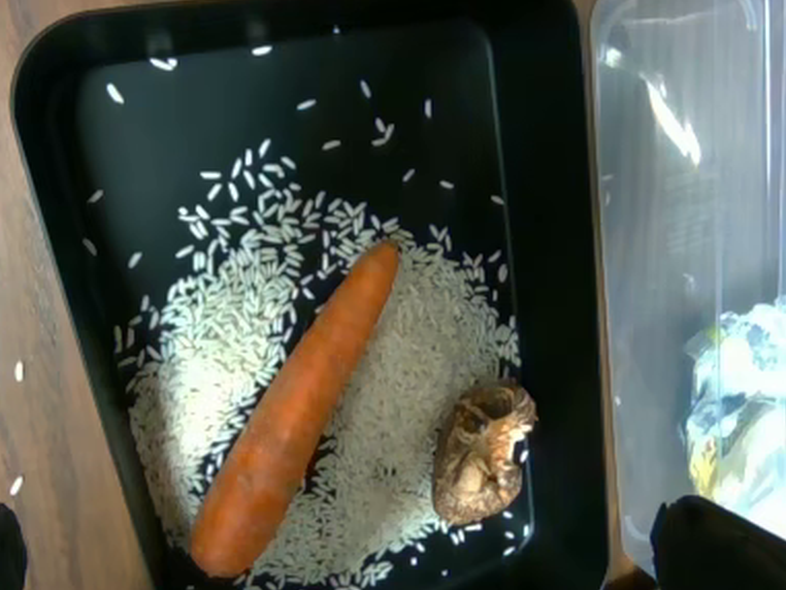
Work out how far left or right the black tray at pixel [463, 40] is from the claw.
A: 2 inches left
B: 2 inches right
B
What's the remaining forward stroke to the black tray?
A: 16 inches
B: 8 inches
C: 31 inches
D: 61 inches
B
Robot, how far forward along the gripper's pointing direction is the carrot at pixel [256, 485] from your fingertips?
A: 12 inches
B: 3 inches
C: 7 inches
D: 4 inches
D
Tell me the sideways offset of the carrot relative to the end effector.
A: 1 inch right
B: 1 inch left
B
How far do you have to raise or lower the gripper, in its own frame, to point straight at the black tray?
A: 2 inches up
B: 2 inches down
A
